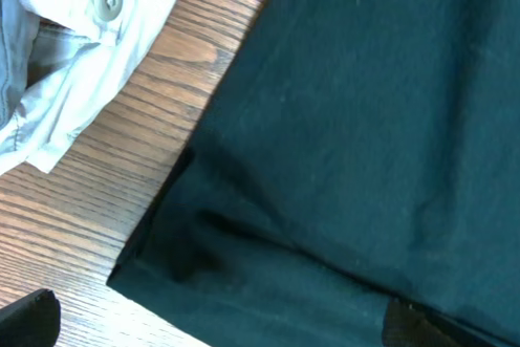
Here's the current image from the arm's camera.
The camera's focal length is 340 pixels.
Along the approach axis only, how far from the fingertips to the cloth at 361,188?
(A) 0.376 meters
(B) 0.113 meters
(C) 0.206 meters
Answer:
(B) 0.113 meters
Compared with the jaws, is the cloth at 361,188 on the left or the right?
(A) left
(B) right
Answer:
(B) right
